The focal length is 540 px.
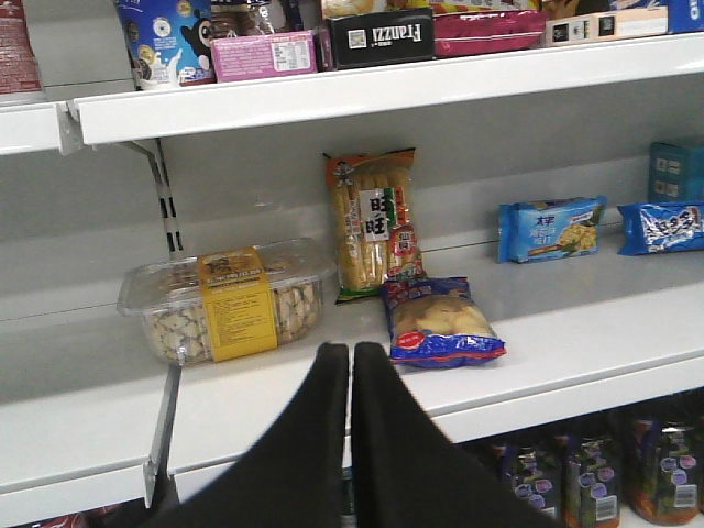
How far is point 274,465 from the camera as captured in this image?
71 mm

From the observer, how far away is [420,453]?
75 millimetres

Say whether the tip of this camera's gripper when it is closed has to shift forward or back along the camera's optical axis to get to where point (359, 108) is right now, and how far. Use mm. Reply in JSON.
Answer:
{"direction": "forward", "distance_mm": 269}

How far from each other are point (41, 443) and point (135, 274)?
8.64 inches

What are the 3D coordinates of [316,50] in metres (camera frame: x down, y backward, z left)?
(-0.172, -0.473, 0.034)

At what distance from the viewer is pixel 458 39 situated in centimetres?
48.4

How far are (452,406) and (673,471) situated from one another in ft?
1.216

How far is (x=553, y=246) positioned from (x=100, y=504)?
650 millimetres

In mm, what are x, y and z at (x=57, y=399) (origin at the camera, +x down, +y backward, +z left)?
(162, -579, 316)

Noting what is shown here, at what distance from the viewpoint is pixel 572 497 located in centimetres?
68.0

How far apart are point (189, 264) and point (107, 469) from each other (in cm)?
26.1

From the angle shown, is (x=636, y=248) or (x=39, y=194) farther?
(x=636, y=248)

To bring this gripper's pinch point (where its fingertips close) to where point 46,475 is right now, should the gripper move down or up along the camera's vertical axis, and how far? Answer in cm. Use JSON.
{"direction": "down", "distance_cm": 16.4}

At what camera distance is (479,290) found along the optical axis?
737mm

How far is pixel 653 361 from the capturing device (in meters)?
0.537

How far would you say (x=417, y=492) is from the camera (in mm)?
65

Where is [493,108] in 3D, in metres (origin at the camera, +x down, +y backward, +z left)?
(-0.208, -0.815, -0.206)

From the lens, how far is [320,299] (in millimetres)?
645

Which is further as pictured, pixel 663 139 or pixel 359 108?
pixel 663 139

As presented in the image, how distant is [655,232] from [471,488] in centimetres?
83.2

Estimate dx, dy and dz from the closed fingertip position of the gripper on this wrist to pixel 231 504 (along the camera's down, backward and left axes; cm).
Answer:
(-0.1, 5.9, 1.4)

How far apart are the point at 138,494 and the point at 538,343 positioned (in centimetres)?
41.5

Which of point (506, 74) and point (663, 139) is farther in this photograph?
point (663, 139)

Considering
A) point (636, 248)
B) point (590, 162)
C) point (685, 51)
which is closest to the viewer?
point (685, 51)

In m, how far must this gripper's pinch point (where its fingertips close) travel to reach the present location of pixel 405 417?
0.036

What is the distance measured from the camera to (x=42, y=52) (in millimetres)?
667

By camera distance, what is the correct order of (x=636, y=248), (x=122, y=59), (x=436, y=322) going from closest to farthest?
(x=436, y=322) → (x=122, y=59) → (x=636, y=248)
